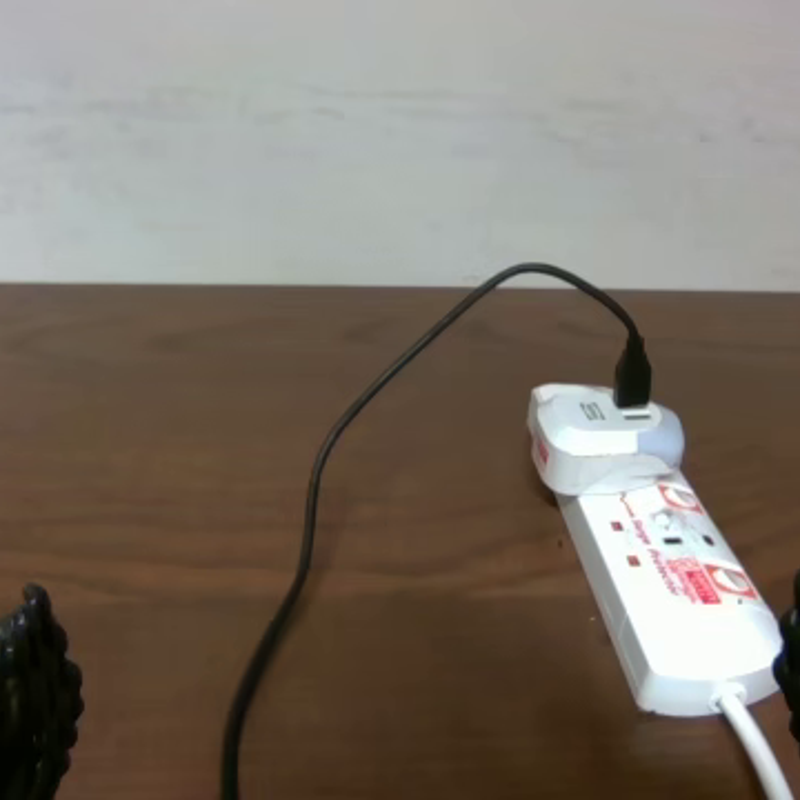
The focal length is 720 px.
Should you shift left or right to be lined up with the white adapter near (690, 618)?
Right, I think.
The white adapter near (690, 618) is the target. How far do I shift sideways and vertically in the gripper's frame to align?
Move 4 inches right and 5 inches down.
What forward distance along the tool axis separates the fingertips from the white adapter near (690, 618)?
I'd say 6 inches.
